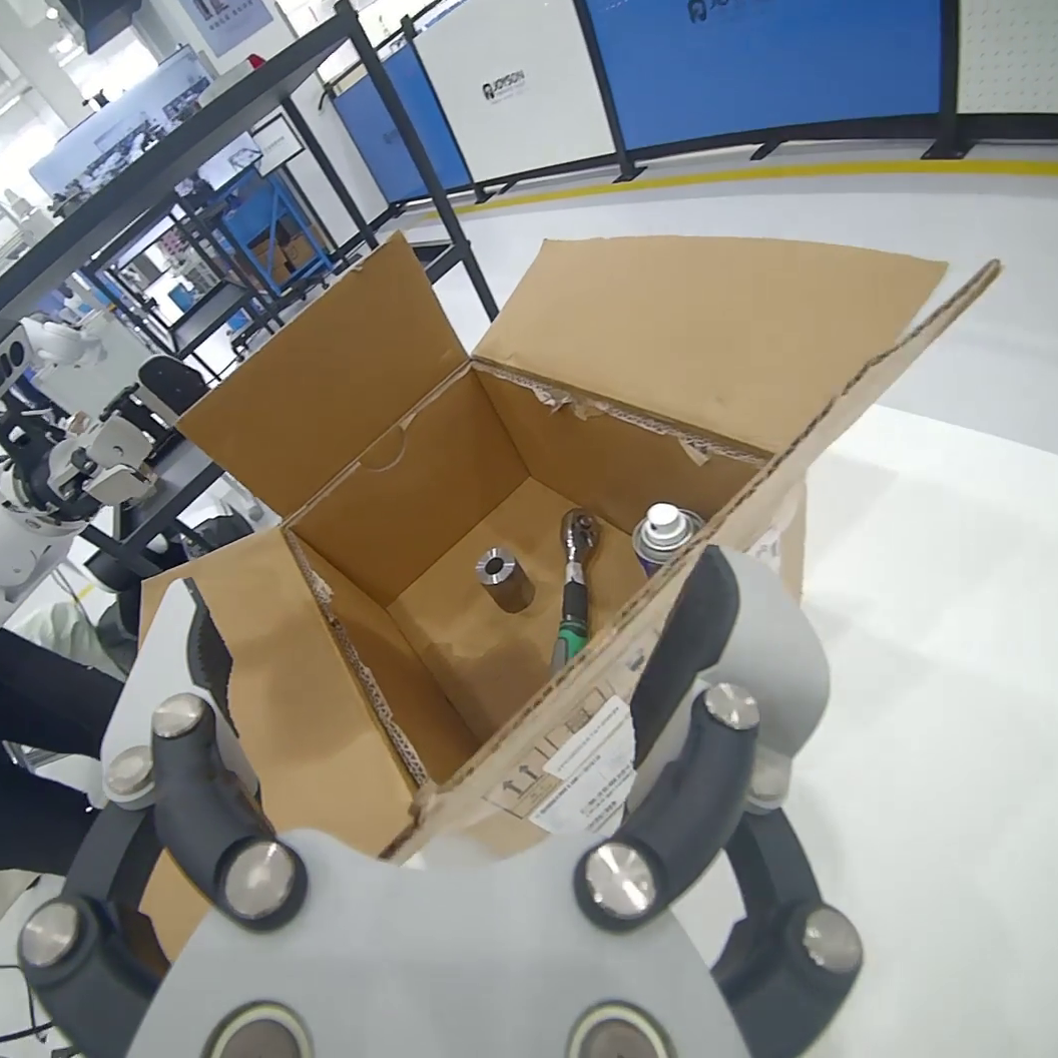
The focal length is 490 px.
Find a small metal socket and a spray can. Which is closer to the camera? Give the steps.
Small metal socket: pixel (502, 574), depth ~ 40.0 cm
Spray can: pixel (666, 527), depth ~ 28.8 cm
Compare the depths: 28.8 < 40.0
Closer to the camera: spray can
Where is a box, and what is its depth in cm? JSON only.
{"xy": [400, 710], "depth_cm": 27.5}
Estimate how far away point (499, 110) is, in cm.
265.8
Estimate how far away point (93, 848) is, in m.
0.072
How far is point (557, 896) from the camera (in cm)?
5.7
